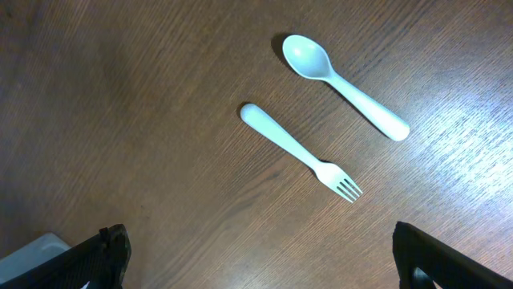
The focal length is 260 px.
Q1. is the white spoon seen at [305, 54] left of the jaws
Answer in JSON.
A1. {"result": false}

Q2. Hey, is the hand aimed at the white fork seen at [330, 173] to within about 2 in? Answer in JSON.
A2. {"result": false}

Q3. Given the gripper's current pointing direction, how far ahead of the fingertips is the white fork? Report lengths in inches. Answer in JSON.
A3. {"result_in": 7.1}

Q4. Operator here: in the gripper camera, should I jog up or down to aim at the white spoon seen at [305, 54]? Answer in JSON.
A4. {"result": "up"}

